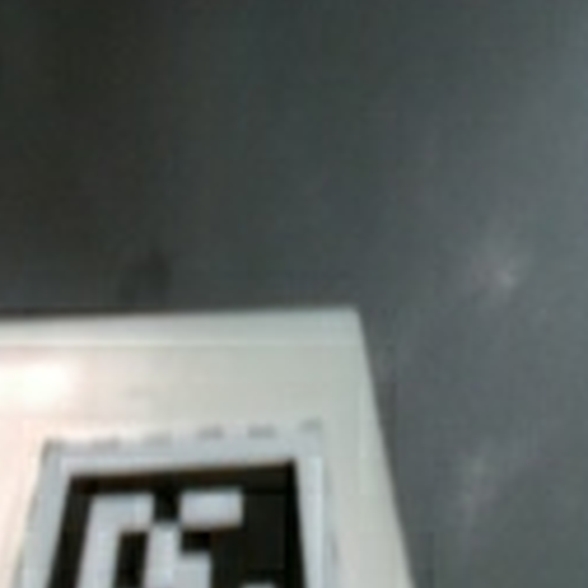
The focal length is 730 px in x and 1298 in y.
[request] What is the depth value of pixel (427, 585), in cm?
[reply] ~17.0 centimeters.
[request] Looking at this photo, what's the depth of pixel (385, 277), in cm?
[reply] ~15.2 centimeters.
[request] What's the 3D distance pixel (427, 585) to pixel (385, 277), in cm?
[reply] ~4.5 centimeters.
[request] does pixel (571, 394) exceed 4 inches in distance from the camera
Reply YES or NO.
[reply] YES.
